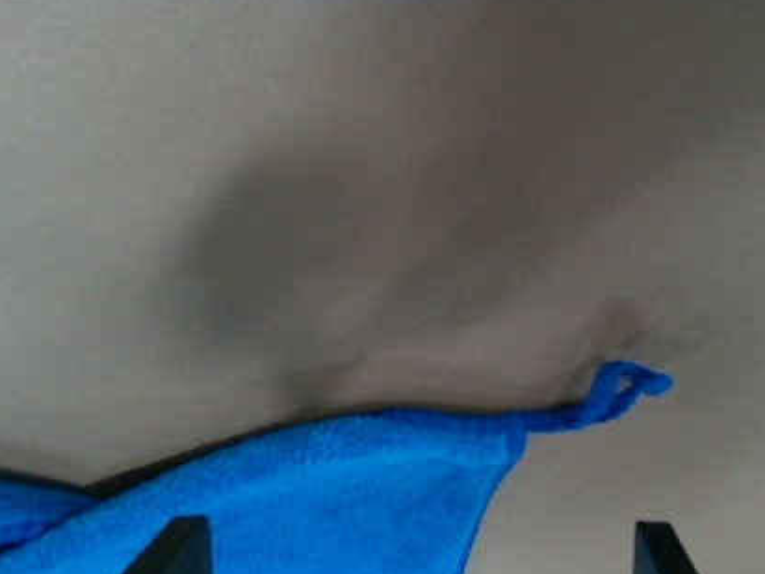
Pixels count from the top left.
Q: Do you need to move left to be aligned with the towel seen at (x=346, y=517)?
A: yes
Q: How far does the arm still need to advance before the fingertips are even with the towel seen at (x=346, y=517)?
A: 1.4 in
